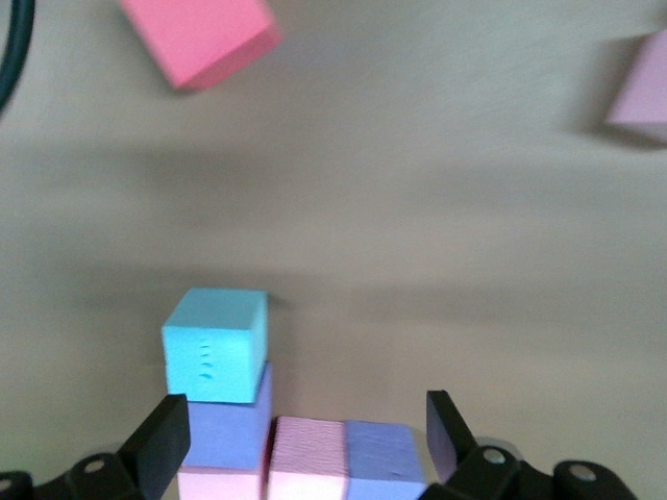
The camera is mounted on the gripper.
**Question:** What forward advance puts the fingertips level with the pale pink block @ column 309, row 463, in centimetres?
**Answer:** Roughly 14 cm ahead of the tips.

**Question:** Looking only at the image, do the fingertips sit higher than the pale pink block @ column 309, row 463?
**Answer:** Yes.

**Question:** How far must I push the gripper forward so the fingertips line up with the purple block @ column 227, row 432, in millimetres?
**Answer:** The purple block @ column 227, row 432 is 122 mm ahead.

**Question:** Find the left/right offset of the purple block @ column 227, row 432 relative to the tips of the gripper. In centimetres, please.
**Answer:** My estimate is 7 cm to the left.

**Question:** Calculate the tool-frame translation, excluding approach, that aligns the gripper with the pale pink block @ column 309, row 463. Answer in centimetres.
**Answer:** You'd move 1 cm to the left and 13 cm down.

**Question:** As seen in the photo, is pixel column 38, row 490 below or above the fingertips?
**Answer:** Pixel column 38, row 490 appears below the fingertips in the photo.

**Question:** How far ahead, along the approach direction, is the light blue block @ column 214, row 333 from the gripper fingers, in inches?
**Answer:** 4 in or so.

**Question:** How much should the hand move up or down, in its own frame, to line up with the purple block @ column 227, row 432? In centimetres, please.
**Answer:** The gripper's vertical error to the purple block @ column 227, row 432, expressed in its own frame, is 9 cm down.

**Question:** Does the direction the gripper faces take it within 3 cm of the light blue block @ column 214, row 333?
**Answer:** no

